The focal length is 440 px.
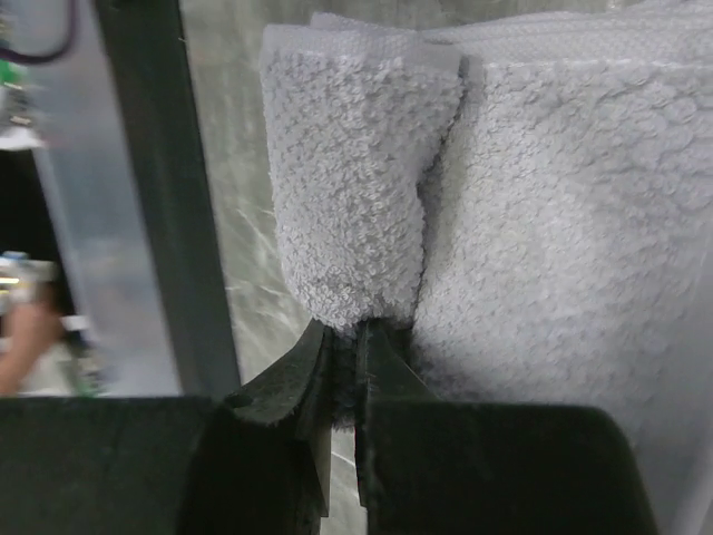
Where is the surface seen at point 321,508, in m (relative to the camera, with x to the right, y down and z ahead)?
(-0.008, 0.046, 0.083)

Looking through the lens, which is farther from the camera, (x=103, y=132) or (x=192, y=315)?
(x=103, y=132)

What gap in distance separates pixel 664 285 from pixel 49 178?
0.733 meters

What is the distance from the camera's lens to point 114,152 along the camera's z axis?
35.8 cm

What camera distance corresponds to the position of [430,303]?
12.5 centimetres

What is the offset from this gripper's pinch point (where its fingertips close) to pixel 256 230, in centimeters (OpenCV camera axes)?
(-5.0, -3.6, 7.4)

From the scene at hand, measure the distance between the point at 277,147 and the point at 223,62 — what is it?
5.08 inches

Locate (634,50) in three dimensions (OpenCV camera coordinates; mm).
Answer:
(51, -40, 81)

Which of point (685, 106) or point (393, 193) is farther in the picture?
point (393, 193)

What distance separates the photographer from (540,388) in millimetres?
107

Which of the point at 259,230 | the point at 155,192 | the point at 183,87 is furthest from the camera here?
the point at 155,192

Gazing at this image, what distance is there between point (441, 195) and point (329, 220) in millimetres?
30

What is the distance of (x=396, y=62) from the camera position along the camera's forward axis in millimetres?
92

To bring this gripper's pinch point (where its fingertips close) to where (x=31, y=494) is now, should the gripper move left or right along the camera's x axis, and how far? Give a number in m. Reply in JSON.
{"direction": "left", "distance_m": 0.018}

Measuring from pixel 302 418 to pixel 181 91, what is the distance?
9.52 inches

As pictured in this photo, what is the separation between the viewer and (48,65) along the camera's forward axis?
0.461 m

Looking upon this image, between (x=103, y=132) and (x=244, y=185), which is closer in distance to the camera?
(x=244, y=185)

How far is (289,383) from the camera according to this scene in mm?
84

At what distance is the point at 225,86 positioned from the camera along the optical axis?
213 mm

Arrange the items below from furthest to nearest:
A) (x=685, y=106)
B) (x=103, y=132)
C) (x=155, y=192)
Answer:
1. (x=103, y=132)
2. (x=155, y=192)
3. (x=685, y=106)

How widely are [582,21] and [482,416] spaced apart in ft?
0.301

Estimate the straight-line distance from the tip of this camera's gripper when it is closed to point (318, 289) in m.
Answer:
0.028

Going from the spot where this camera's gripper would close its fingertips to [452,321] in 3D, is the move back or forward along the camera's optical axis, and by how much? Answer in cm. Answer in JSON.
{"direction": "back", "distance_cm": 2.9}

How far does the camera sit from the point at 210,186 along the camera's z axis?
0.826 ft

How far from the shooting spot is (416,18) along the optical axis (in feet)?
0.415

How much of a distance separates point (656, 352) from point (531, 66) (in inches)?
2.57

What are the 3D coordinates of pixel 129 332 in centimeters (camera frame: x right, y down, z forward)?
(-25.7, 7.3, 47.4)
